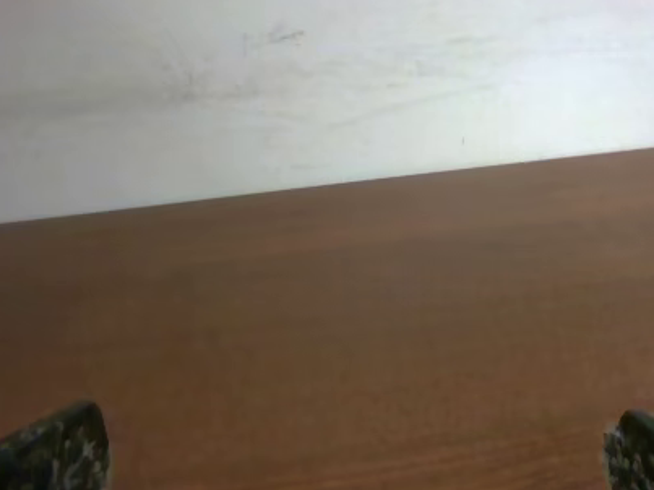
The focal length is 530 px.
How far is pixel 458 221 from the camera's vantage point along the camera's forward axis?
1.659 ft

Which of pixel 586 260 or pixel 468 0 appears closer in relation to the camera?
pixel 586 260

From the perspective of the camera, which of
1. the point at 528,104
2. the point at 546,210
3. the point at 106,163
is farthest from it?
the point at 106,163

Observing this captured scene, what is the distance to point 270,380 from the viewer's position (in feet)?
1.16

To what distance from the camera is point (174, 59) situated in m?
0.56

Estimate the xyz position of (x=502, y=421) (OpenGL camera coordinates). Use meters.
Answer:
(0.101, -0.101, -0.294)

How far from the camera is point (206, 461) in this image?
0.30 metres

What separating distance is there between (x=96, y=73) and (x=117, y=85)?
2.3 cm

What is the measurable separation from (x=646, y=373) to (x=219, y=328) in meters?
0.30

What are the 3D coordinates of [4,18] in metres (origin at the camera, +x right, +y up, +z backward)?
(-0.321, 0.226, -0.550)

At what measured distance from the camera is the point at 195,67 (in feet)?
1.86

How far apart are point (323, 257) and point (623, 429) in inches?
15.66

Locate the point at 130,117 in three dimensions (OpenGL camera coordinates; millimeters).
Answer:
(-213, 140, -595)

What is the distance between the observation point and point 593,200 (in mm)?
504

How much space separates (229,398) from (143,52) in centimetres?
39.1

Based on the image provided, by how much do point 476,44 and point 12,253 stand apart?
53.6 centimetres

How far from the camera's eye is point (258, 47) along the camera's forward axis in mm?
557

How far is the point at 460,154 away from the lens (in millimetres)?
607

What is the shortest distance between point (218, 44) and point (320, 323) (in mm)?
329

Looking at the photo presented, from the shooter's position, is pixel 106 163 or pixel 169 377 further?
pixel 106 163

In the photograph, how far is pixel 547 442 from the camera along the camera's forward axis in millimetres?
277

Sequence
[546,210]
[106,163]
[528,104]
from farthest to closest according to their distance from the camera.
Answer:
1. [106,163]
2. [528,104]
3. [546,210]

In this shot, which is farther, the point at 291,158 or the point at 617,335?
the point at 291,158
